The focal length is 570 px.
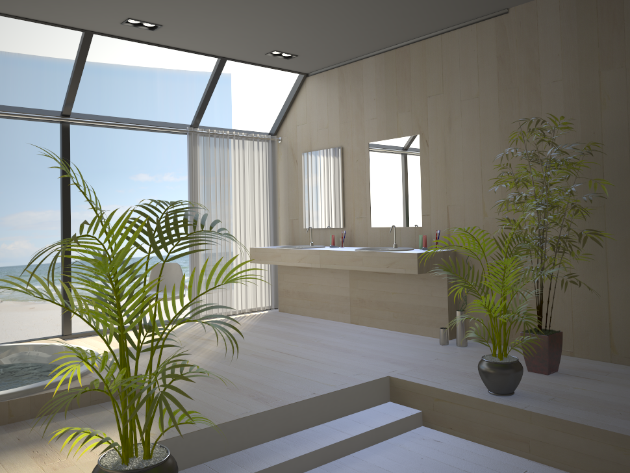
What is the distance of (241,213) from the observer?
6621 millimetres

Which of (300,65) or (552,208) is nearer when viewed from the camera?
(552,208)

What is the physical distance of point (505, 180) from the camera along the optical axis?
3.96 meters

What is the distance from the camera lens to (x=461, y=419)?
3.52m

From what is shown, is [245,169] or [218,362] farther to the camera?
[245,169]

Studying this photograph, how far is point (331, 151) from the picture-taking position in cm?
623

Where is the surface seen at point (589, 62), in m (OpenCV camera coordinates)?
(2.01, -1.27, 4.16)

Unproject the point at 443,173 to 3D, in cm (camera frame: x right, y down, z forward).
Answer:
(116, -57, 517)

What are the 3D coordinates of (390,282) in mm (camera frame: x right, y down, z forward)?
(720, 440, 5518)

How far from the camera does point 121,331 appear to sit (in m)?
1.93

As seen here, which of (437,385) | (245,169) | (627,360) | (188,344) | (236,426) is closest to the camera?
(236,426)

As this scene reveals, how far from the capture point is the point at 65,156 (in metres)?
5.41

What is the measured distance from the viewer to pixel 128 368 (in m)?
2.08

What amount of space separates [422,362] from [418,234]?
1.47 m

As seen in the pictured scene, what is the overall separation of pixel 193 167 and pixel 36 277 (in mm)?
4418

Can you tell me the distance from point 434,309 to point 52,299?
12.4 feet

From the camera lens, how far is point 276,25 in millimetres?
4858

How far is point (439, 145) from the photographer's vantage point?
17.0ft

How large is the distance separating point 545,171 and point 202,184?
3.62 m

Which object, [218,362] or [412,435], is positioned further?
[218,362]

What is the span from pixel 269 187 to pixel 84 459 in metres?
4.53

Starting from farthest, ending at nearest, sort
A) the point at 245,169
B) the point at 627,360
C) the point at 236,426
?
the point at 245,169 → the point at 627,360 → the point at 236,426

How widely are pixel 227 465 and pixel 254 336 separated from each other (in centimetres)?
245
